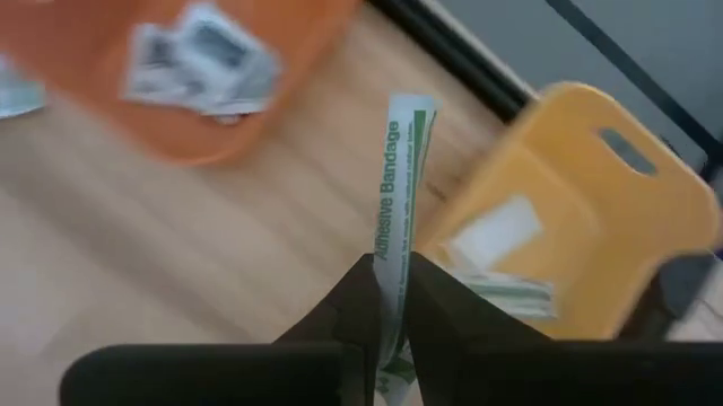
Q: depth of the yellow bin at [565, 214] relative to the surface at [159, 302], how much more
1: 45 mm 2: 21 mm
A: 1
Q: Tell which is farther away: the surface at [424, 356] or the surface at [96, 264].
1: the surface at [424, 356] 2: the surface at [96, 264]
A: 2
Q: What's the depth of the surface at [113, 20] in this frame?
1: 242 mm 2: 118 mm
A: 1
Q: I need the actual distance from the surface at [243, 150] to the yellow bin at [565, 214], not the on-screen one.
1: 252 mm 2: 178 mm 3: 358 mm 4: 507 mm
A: 1
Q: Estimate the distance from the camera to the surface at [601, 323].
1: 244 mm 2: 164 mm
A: 1
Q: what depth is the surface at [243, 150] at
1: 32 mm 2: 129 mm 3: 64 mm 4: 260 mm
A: 4
